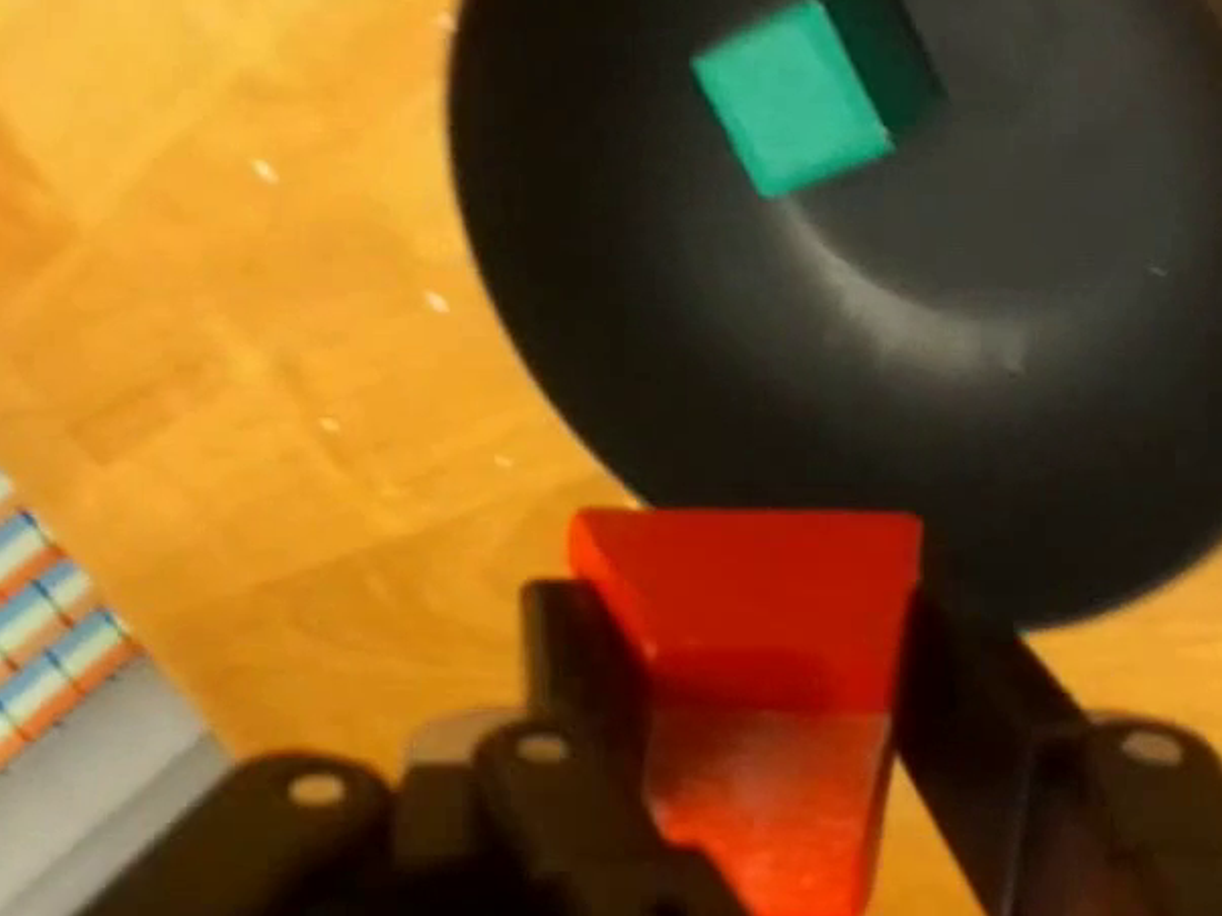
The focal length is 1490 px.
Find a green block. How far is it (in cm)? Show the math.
Pixel: (823, 80)
Edges: (727, 136), (917, 39)
Size in pixels = √((917 − 727)² + (136 − 39)²) = 213 px
True size ≈ 4.1 cm
Depth = focal length × true size / size in pixels = 1490 × 4.1 / 213 = 28.7 cm
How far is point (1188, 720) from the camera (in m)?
0.375
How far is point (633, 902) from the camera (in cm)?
9.7
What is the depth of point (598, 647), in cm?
14.8
